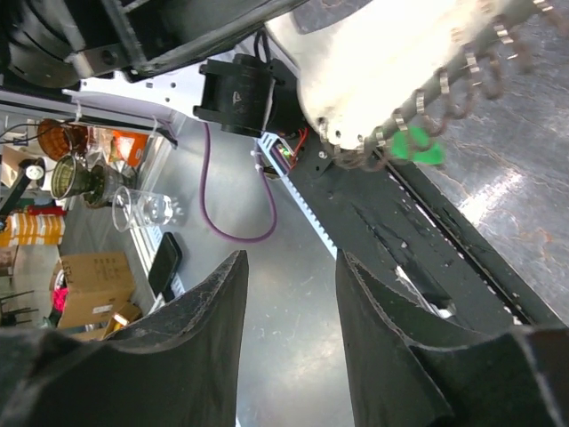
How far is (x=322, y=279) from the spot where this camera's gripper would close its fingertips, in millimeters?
360

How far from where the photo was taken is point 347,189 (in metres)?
0.470

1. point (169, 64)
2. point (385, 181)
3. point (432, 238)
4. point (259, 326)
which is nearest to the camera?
point (169, 64)

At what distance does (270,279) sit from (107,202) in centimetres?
55.2

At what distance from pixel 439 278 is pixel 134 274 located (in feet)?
9.402

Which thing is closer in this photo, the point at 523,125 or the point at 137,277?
the point at 523,125

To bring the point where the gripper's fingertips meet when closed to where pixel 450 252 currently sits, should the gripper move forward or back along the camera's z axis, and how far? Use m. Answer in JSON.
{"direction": "forward", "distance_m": 0.229}

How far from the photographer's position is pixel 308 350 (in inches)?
20.27

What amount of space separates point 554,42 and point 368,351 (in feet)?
1.188

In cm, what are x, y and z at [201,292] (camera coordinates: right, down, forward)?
(-2.2, 2.1, 10.2)

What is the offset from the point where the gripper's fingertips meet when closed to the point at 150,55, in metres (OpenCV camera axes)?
(-0.058, -0.083, 0.009)

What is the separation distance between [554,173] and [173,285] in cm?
68.0

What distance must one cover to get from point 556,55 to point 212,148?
525 millimetres

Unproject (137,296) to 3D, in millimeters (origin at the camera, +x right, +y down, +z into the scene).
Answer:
(-1096, 621, 2885)

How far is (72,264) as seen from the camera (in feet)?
9.104

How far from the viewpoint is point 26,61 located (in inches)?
8.60

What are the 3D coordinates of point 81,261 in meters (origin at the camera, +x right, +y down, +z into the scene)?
(-1.486, 0.348, 2.836)

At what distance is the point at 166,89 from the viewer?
0.437m

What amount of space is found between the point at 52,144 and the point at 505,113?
0.977 m

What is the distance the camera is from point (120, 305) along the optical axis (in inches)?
116.15

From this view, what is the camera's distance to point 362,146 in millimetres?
142

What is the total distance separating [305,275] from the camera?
0.523m

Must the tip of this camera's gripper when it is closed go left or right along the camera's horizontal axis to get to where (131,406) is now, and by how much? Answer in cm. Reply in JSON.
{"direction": "left", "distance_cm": 2.3}

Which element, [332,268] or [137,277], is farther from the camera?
[137,277]

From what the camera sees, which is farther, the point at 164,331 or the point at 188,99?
the point at 188,99

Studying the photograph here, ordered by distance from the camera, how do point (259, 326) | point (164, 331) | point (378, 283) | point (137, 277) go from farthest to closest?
point (137, 277), point (259, 326), point (378, 283), point (164, 331)

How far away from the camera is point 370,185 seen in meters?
0.447
